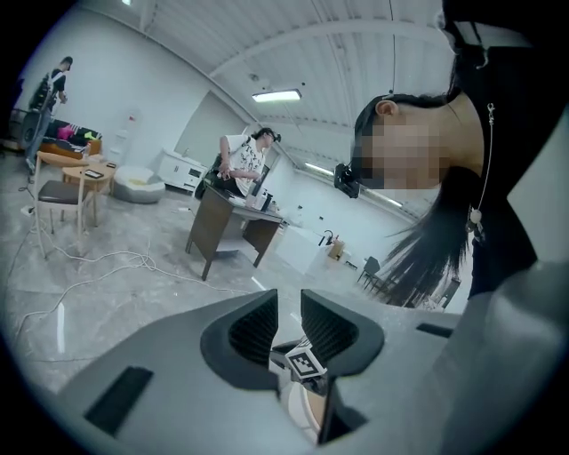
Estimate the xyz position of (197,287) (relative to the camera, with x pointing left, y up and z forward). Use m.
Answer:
(0.700, -0.491, 0.901)

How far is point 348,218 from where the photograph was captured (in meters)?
4.48

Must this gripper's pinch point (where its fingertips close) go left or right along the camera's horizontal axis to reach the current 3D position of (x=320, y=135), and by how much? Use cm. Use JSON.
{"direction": "right", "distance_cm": 82.4}

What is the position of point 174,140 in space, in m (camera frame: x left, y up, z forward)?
(2.422, 1.857, 2.130)

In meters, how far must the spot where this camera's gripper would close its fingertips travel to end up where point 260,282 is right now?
1.44

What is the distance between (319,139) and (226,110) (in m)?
2.50

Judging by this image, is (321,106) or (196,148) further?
(196,148)

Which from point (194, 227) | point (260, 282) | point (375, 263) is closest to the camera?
point (194, 227)

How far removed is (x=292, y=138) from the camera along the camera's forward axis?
11.860 feet

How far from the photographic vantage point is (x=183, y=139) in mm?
2271

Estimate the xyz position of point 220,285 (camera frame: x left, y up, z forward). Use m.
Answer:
(0.580, -0.529, 1.058)

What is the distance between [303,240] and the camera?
2153 mm

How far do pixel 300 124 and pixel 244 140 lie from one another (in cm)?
209.4

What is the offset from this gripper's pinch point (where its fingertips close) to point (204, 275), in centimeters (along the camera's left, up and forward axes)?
(70.4, -36.6, 89.2)

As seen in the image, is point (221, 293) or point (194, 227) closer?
point (221, 293)

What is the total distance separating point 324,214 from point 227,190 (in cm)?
415.2

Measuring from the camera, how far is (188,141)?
7.763 ft

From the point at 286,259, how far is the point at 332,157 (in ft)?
10.69

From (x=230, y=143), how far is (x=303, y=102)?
1972mm

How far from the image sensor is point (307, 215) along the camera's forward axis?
5176 millimetres

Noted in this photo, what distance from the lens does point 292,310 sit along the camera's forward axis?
120.3 cm

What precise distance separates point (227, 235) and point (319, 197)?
4176mm

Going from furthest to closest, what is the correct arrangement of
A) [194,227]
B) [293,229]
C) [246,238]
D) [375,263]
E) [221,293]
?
[375,263]
[293,229]
[246,238]
[194,227]
[221,293]

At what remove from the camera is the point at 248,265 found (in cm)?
159.5

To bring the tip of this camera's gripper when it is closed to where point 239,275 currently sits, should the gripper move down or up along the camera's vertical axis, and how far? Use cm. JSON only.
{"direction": "down", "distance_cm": 47.7}

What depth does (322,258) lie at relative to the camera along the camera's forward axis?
8.497ft

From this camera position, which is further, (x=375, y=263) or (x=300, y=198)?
(x=300, y=198)
